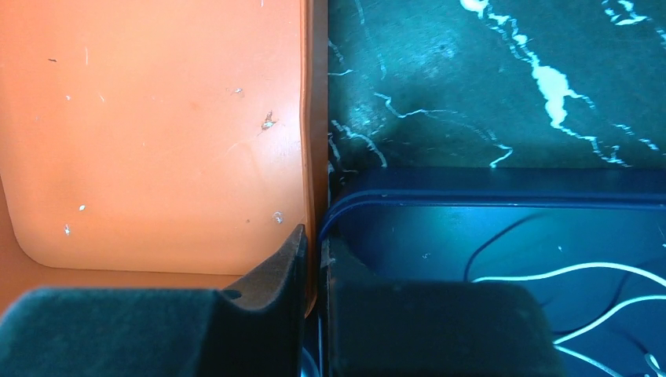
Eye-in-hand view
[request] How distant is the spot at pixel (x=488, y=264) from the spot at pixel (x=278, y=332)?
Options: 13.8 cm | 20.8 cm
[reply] 13.8 cm
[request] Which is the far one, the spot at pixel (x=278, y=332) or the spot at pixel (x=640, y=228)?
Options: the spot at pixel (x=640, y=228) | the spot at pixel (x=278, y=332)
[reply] the spot at pixel (x=640, y=228)
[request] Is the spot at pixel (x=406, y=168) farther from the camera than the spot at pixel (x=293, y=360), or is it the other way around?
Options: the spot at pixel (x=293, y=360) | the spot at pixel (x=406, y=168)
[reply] the spot at pixel (x=406, y=168)
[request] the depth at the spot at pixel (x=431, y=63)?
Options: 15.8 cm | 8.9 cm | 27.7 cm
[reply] 15.8 cm
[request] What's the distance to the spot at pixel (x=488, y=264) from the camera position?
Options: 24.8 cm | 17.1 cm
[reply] 17.1 cm
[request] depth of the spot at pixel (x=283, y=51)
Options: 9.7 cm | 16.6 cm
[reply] 16.6 cm
